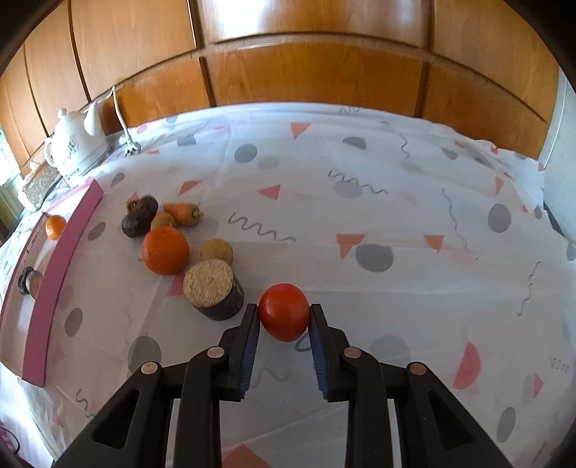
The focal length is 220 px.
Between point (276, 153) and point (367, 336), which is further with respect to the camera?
point (276, 153)

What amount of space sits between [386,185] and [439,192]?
59 mm

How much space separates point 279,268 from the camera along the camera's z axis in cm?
16.2

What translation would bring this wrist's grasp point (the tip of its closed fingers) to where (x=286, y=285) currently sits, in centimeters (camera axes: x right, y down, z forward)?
(0.1, -1.8, -1.3)

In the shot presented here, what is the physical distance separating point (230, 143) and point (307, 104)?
16.4 centimetres

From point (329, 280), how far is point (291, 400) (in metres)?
0.084

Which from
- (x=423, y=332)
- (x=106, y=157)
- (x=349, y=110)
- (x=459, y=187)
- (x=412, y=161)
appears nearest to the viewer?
(x=423, y=332)

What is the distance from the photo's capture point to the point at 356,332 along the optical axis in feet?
0.423

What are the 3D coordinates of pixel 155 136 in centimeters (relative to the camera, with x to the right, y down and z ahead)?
(-27.0, -24.2, 36.8)

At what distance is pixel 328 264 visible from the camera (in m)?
0.160

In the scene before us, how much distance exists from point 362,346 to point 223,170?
23.6 cm

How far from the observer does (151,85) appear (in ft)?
0.992

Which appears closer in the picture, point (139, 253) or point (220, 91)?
point (139, 253)

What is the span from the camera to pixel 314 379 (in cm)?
11.4

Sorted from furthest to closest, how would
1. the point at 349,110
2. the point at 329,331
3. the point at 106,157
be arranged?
1. the point at 106,157
2. the point at 349,110
3. the point at 329,331

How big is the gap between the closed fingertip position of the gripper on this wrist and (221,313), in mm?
40

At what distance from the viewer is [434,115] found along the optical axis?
274mm

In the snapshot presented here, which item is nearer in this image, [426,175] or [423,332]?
[423,332]

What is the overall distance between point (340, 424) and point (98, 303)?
214 mm

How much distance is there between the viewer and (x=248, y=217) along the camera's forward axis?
0.651 feet

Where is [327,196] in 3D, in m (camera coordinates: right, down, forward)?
(0.043, -0.053, 0.209)

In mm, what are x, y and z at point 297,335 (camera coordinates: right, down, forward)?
(8, 44, 110)

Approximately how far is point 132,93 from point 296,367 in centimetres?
57.7

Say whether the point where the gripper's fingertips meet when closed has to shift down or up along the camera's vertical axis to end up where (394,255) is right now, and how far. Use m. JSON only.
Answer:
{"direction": "up", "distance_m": 0.033}

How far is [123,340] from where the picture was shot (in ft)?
0.416

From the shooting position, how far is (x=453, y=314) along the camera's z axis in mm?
124

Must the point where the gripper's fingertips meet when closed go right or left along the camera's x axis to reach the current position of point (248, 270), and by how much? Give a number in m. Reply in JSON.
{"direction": "left", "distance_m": 0.027}
